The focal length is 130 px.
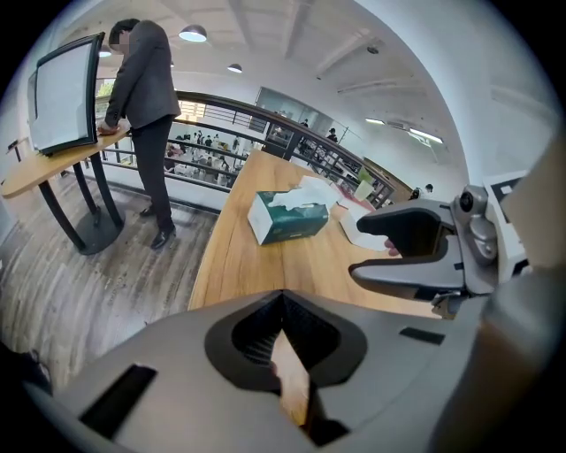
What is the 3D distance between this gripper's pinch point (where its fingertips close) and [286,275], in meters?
0.14

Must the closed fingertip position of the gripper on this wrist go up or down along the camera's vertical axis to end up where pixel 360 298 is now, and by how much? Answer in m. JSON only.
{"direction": "down", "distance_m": 0.118}

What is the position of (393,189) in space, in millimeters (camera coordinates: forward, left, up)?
(1283, -1302, 419)

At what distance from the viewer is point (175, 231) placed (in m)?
0.95

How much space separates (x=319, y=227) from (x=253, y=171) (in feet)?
1.12

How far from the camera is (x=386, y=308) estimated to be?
269mm

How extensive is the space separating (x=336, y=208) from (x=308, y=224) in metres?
0.35

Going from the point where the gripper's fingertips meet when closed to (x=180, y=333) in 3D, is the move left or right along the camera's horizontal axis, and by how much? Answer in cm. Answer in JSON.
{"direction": "left", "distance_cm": 5.3}

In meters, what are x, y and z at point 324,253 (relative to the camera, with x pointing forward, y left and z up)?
(0.323, -0.102, -0.071)

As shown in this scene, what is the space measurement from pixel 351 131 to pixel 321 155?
276.5 centimetres

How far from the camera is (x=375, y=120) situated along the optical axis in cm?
413.0

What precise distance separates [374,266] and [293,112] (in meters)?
6.60

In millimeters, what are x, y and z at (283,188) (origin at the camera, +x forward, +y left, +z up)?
(487, -1, 139)

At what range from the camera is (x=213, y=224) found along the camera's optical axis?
1171 millimetres

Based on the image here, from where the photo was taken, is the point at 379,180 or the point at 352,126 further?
the point at 352,126

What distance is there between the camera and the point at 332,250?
0.35 metres

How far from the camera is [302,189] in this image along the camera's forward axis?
0.823 feet

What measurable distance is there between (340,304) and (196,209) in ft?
4.79

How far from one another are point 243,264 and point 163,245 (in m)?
1.05

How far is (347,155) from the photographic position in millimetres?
1017

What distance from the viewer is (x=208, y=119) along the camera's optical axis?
375.0 centimetres

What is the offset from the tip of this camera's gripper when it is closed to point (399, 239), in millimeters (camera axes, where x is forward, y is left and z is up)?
(29, -140, 36)

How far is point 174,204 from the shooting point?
111.8 centimetres

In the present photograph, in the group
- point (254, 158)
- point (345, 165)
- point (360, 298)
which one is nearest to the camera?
point (360, 298)

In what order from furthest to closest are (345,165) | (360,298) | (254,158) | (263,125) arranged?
(263,125) > (345,165) > (254,158) > (360,298)

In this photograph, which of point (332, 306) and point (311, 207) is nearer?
point (332, 306)

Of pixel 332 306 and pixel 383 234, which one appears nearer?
pixel 332 306
